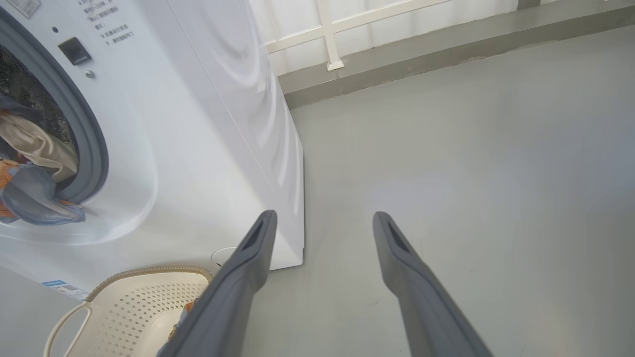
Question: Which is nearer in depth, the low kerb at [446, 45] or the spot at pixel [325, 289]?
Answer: spot at pixel [325, 289]

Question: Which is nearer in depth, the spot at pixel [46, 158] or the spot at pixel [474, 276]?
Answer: spot at pixel [46, 158]

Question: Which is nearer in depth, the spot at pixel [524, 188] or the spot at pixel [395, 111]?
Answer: spot at pixel [524, 188]

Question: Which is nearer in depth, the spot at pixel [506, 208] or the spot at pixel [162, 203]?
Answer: spot at pixel [162, 203]

